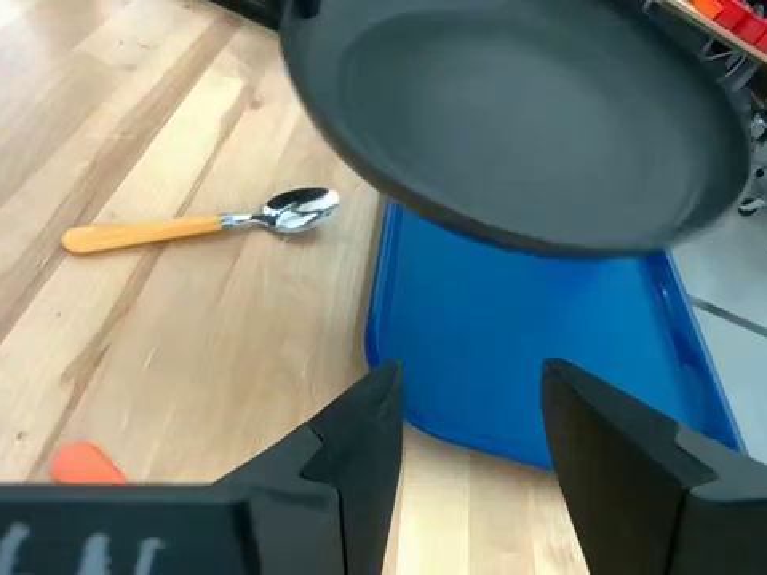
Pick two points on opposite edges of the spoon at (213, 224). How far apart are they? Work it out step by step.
Physical size: about 18.6 cm
Edges: (68, 250), (338, 203)
Size in the image = sqrt((338 - 68)^2 + (250 - 203)^2) = 274 px
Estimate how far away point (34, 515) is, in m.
0.035
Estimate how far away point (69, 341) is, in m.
0.287
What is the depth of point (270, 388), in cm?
32.4
